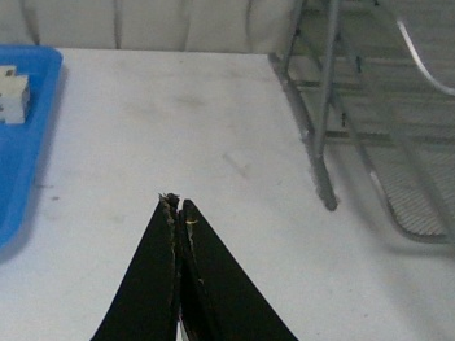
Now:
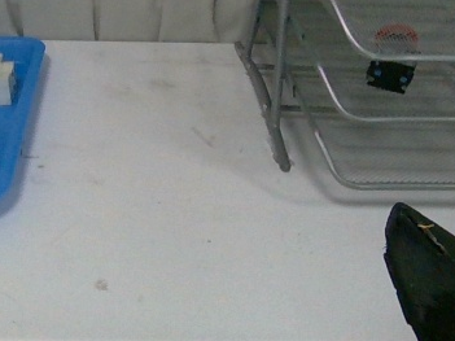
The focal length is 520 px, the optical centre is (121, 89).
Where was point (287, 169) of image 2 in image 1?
[333, 207]
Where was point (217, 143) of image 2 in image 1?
[252, 173]
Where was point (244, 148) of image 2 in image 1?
[283, 180]
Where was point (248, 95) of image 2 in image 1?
[285, 116]
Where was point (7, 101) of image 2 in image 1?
[19, 120]
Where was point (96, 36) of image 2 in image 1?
[117, 45]
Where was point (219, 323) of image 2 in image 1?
out of view
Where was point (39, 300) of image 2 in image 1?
out of view
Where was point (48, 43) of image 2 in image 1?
[66, 52]
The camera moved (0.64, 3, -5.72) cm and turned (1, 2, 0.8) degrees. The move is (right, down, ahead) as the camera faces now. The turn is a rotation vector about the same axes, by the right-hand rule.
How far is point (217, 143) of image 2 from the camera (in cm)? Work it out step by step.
In image 1: (252, 173)
Lens distortion: small
With the camera's turn undone = (252, 173) rotated by (-1, -2, -0.8) degrees = (234, 180)
Disparity in y = 180 - 143 = 37 px
Pixels from centre = 180 - 89 = 91 px
Depth = (focal length * move down - pixels from centre * move ahead) / disparity = (520 * 3 - 91 * (-5.72)) / 37 = (1560 - (-520.52)) / 37 = 2080.52 / 37 = 56.2 cm
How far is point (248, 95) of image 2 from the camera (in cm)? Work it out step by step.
In image 1: (285, 116)
Lens distortion: small
With the camera's turn undone = (285, 116) rotated by (-1, -2, -0.8) degrees = (266, 123)
Disparity in y = 123 - 95 = 28 px
Pixels from centre = 123 - 89 = 34 px
Depth = (focal length * move down - pixels from centre * move ahead) / disparity = (520 * 3 - 34 * (-5.72)) / 28 = (1560 - (-194.48)) / 28 = 1754.48 / 28 = 62.7 cm
